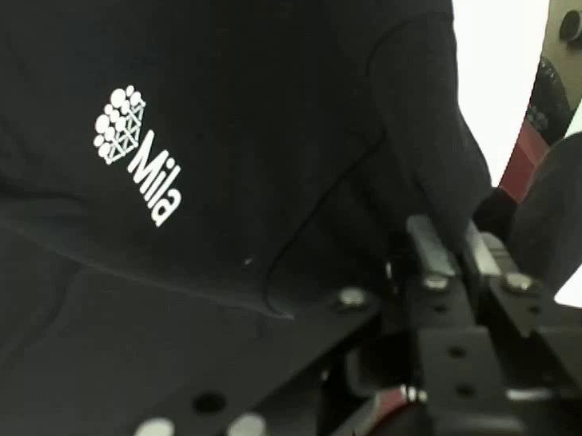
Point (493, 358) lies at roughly 3.8 in from the camera.
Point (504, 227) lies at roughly 6.8 in from the camera.
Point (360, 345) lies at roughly 4.6 in from the camera.
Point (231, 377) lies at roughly 4.0 in from the camera.
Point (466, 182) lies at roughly 6.0 in from the camera.
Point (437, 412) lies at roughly 3.3 in from the camera.
